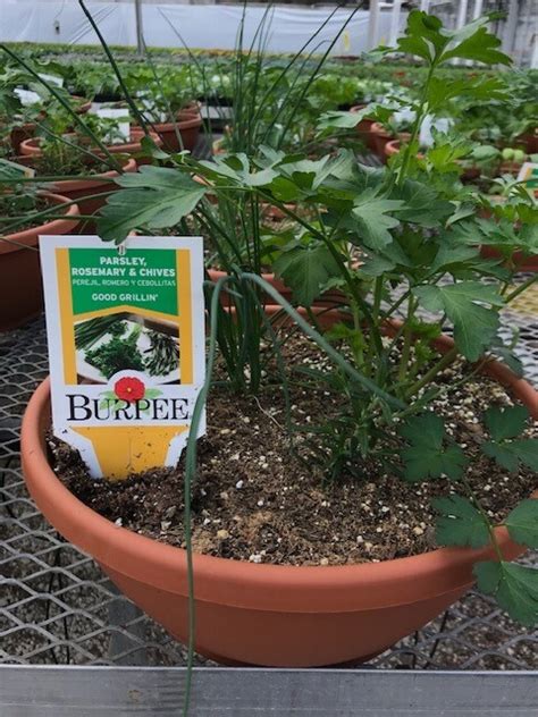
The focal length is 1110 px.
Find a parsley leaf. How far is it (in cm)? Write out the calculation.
Pixel: (465, 313)
Opposite edges: (438, 286), (493, 339)
Size in the image = √((493 - 438)² + (339 - 286)²) = 76 px
True size ≈ 4.1 cm
Depth = focal length · true size / size in the image = 1110 · 4.1 / 76 = 59.9 cm
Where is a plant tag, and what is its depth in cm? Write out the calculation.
Pixel: (124, 347)
Opposite edges: (126, 241), (128, 472)
Size in the image = √((128 - 126)² + (472 - 241)²) = 231 px
True size ≈ 13.1 cm
Depth = focal length · true size / size in the image = 1110 · 13.1 / 231 = 62.9 cm
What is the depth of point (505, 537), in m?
0.600
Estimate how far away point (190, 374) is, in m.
0.637
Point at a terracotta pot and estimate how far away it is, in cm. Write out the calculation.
Pixel: (261, 589)
Opposite edges: (43, 512), (520, 553)
Size in the image = √((520 - 43)² + (553 - 512)²) = 479 px
True size ≈ 25.2 cm
Depth = focal length · true size / size in the image = 1110 · 25.2 / 479 = 58.4 cm
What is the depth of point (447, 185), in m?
0.691
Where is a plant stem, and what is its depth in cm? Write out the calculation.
Pixel: (433, 372)
Opposite edges: (405, 398), (456, 349)
Size in the image = √((456 - 405)² + (398 - 349)²) = 71 px
True size ≈ 4.5 cm
Depth = focal length · true size / size in the image = 1110 · 4.5 / 71 = 70.4 cm
